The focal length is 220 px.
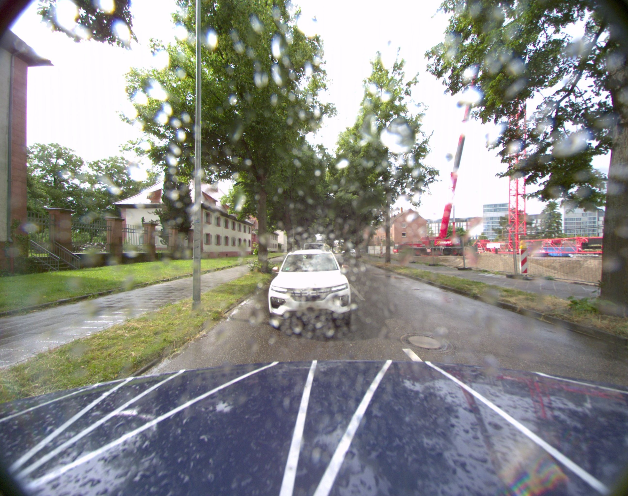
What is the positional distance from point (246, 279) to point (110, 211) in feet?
127

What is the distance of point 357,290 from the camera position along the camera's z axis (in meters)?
8.32

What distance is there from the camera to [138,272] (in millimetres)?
12088

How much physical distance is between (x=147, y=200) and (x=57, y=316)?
99.4 ft

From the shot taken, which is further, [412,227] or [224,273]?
[412,227]

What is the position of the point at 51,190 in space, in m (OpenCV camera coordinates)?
(-32.30, -7.34, 26.99)

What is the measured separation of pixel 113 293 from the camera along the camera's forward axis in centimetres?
698

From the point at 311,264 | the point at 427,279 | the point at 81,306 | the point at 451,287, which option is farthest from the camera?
the point at 427,279

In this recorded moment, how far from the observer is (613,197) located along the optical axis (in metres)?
3.98

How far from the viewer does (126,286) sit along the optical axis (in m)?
7.86

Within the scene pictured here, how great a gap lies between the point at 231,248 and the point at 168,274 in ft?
93.9

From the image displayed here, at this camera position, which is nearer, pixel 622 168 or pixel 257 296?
pixel 622 168

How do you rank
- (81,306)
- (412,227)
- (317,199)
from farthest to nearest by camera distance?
(412,227), (317,199), (81,306)

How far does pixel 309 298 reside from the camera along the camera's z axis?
147 inches

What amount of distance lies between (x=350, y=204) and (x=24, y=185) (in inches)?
940

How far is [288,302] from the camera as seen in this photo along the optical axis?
3719mm

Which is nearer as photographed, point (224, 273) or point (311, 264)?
point (311, 264)

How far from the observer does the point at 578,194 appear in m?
5.91

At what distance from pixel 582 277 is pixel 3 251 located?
47.8m

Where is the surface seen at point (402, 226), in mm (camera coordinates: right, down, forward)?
(24983, -6924, 63109)

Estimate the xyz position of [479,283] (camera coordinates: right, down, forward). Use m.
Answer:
(6.73, 1.36, 9.04)

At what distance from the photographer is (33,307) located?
5205 mm

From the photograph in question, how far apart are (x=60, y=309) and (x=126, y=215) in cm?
3064
